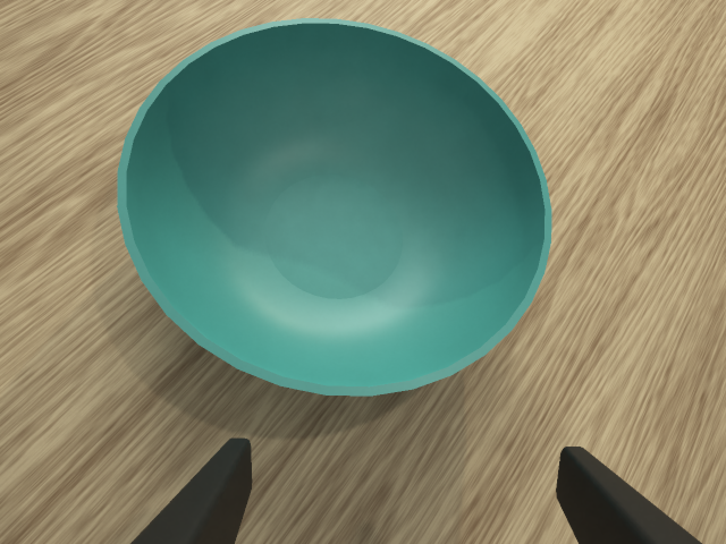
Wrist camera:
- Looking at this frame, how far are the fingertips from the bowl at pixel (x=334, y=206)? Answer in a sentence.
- The bowl is located 0.147 m from the end effector's fingertips.
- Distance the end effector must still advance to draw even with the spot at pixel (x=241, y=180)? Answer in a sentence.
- The approach-axis offset between the TCP and the spot at pixel (x=241, y=180) is 0.130 m.
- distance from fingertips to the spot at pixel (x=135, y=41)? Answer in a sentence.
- The Euclidean distance from the gripper fingertips to the spot at pixel (x=135, y=41) is 0.259 m.
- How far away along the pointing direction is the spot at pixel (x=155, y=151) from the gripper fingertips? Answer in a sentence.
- The spot at pixel (x=155, y=151) lies ahead of the gripper tips, along the gripper axis, by 0.096 m.
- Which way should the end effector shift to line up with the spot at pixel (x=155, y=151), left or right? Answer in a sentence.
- With respect to the fingers, the spot at pixel (x=155, y=151) is located on the left.
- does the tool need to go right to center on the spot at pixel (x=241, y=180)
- No.
